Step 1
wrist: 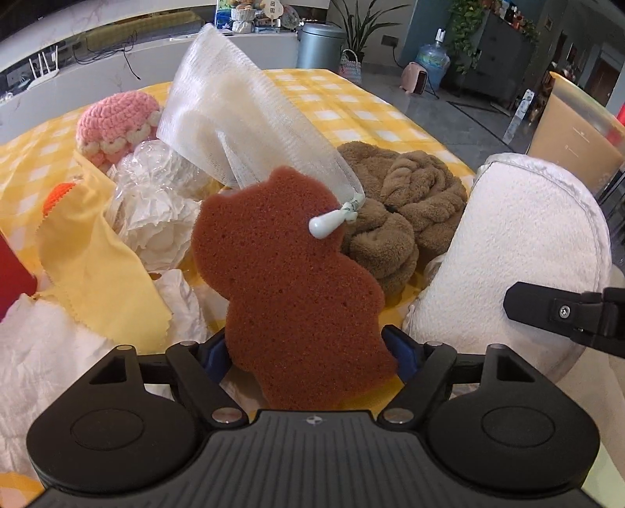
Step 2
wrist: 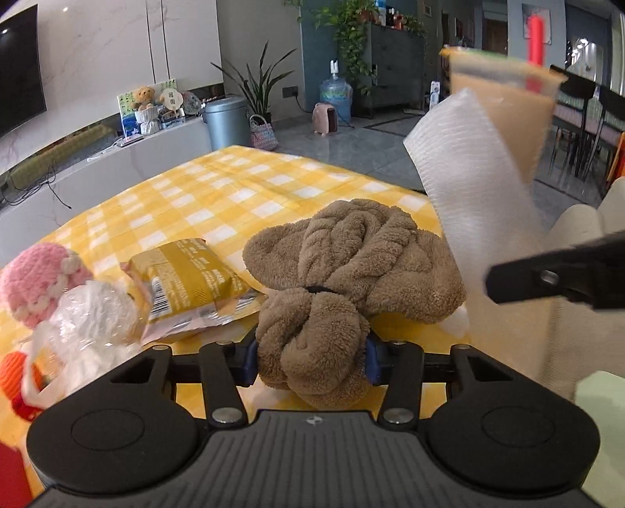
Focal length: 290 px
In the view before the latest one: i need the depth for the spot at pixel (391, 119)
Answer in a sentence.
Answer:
The camera is separated from the spot at pixel (391, 119) by 1.3 ft.
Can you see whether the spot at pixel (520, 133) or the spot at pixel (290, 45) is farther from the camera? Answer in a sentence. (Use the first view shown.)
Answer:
Seen from the camera, of the spot at pixel (520, 133) and the spot at pixel (290, 45) the further one is the spot at pixel (520, 133).
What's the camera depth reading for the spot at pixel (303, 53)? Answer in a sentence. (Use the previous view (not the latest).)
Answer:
The distance between the camera and the spot at pixel (303, 53) comes out to 4.4 ft.
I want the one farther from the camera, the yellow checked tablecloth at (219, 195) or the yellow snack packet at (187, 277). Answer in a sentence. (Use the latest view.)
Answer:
Checking the yellow checked tablecloth at (219, 195) against the yellow snack packet at (187, 277), the farther from the camera turns out to be the yellow checked tablecloth.
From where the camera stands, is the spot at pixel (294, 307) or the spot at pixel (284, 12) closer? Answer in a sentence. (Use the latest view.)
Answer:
Looking at the spot at pixel (294, 307) and the spot at pixel (284, 12), the camera sits closer to the spot at pixel (294, 307).
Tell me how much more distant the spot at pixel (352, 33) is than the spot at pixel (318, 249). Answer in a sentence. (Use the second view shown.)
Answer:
The camera's distance to the spot at pixel (352, 33) is greater than its distance to the spot at pixel (318, 249) by 5.8 ft.
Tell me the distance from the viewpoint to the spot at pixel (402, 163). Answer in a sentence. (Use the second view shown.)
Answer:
The z-distance from the camera to the spot at pixel (402, 163) is 5.0 ft.
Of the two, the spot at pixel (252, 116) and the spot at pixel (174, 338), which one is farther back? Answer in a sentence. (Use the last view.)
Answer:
Of the spot at pixel (252, 116) and the spot at pixel (174, 338), the one with the larger depth is the spot at pixel (252, 116).
